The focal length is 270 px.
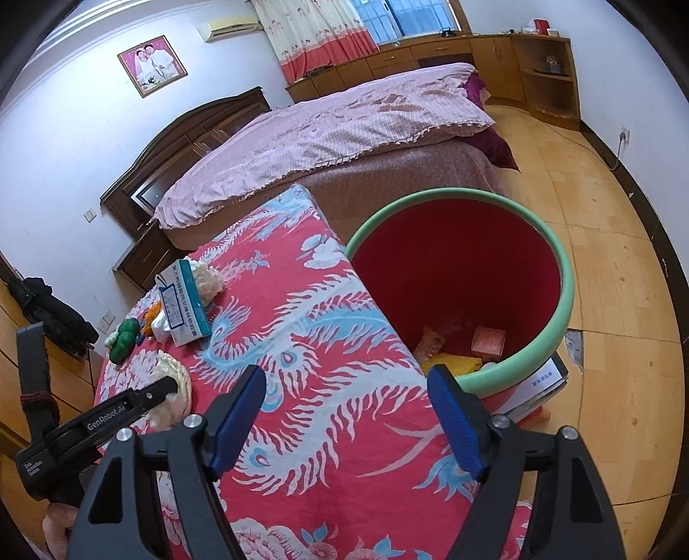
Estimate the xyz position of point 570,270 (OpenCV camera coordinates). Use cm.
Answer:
(18.5, -2.4, 15.8)

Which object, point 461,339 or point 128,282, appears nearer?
point 461,339

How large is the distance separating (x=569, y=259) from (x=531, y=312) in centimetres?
13.5

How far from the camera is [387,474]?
120 millimetres

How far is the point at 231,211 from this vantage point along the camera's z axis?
3.335 ft

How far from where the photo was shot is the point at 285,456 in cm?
14.9

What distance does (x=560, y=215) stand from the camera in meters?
0.800

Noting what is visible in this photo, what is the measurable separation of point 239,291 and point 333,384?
0.586 feet

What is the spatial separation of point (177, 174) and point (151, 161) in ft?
0.903

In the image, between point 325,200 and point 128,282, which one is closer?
point 325,200

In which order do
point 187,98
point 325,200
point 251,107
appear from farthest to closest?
point 251,107 > point 187,98 > point 325,200

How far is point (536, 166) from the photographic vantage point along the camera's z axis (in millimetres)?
1038

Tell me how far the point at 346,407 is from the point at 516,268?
0.266 m

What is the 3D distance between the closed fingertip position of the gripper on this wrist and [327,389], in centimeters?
4.9

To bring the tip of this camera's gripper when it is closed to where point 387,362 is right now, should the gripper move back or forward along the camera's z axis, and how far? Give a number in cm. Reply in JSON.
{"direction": "forward", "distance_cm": 3.5}

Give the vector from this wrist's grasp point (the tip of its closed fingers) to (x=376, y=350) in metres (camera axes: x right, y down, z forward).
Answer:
(0.020, -0.002, 0.044)

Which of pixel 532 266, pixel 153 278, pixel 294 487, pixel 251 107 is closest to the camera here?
pixel 294 487

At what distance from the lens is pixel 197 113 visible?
171.0 centimetres

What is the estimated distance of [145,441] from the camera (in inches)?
2.43

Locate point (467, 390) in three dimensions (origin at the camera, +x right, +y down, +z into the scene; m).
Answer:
(0.078, 0.058, 0.149)

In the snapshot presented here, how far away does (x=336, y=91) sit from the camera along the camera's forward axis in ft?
7.899

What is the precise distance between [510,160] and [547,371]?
0.536m

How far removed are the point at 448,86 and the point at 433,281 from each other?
96.9 cm

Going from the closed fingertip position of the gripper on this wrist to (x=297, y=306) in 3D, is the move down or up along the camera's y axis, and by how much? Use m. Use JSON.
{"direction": "up", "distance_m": 0.031}

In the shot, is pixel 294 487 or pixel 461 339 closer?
pixel 294 487

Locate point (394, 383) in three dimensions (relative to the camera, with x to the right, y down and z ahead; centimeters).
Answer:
(3.0, 5.1, 15.4)

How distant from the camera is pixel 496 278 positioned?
32.2 cm
